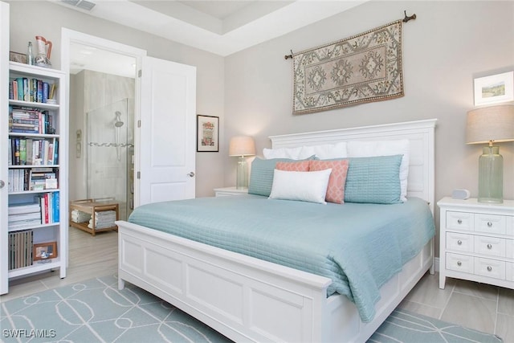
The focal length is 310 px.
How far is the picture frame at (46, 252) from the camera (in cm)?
270.3
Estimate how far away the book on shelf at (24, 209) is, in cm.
258.2
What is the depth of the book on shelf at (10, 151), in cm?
248.8
